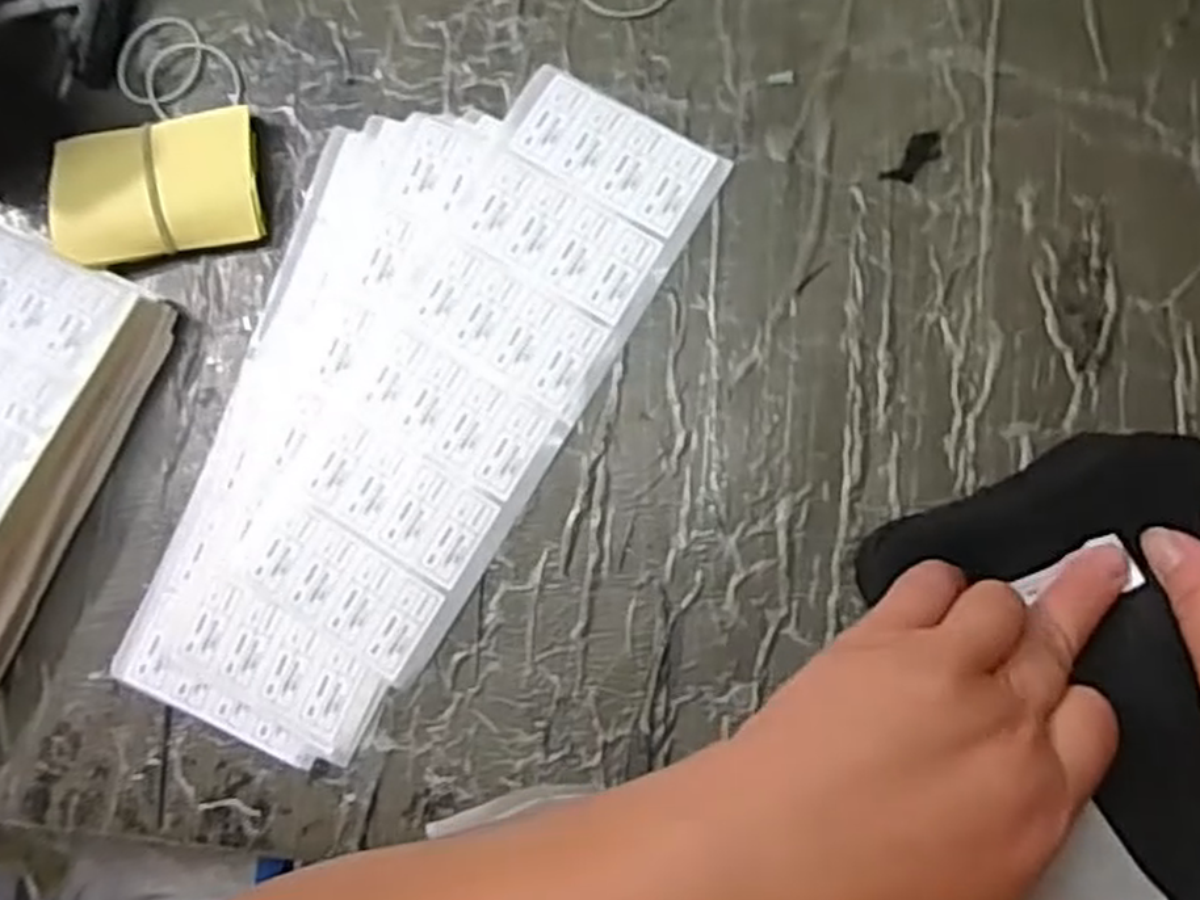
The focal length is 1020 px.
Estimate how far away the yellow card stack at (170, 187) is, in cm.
45.8
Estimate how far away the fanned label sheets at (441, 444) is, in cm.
43.2
